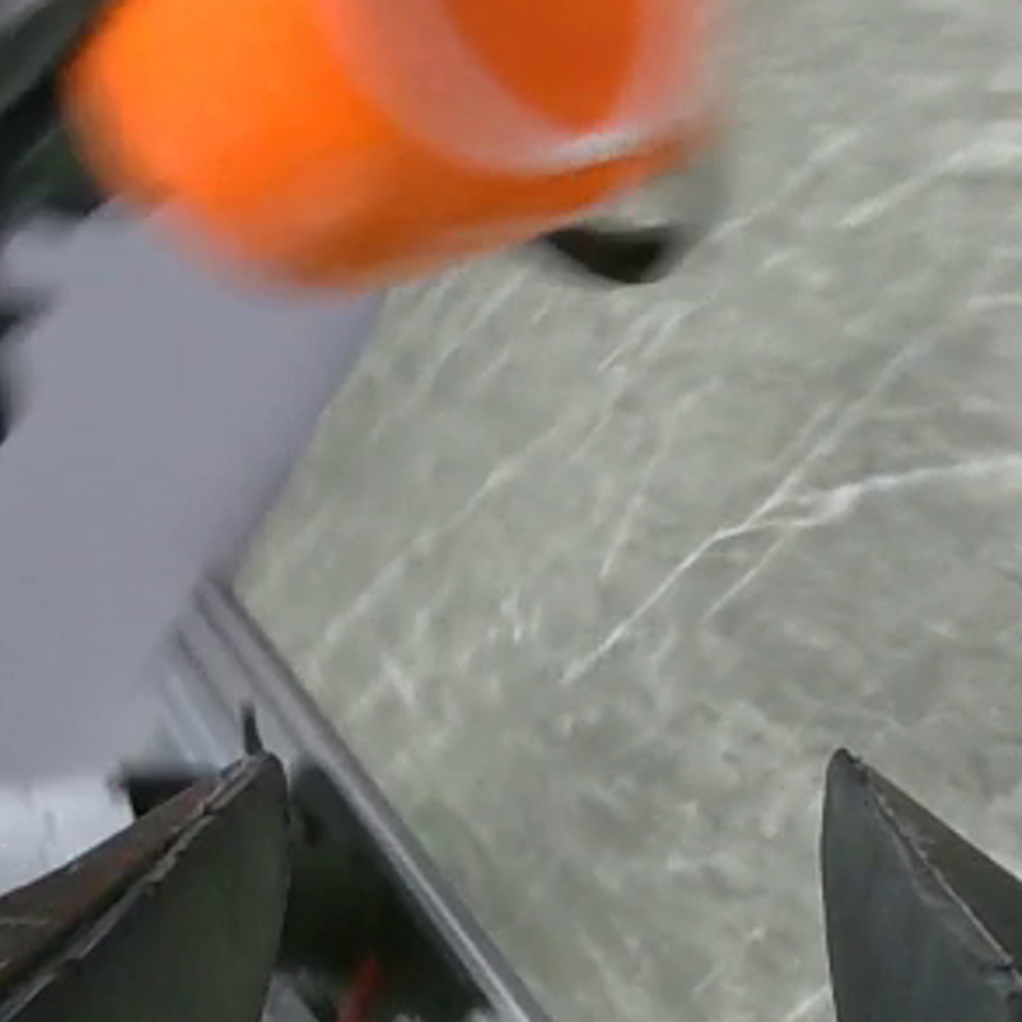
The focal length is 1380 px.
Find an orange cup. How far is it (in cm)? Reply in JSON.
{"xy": [397, 43], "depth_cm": 20.5}
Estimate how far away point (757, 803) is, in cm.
57.0
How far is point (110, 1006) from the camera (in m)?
0.096
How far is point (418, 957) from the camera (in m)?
0.679
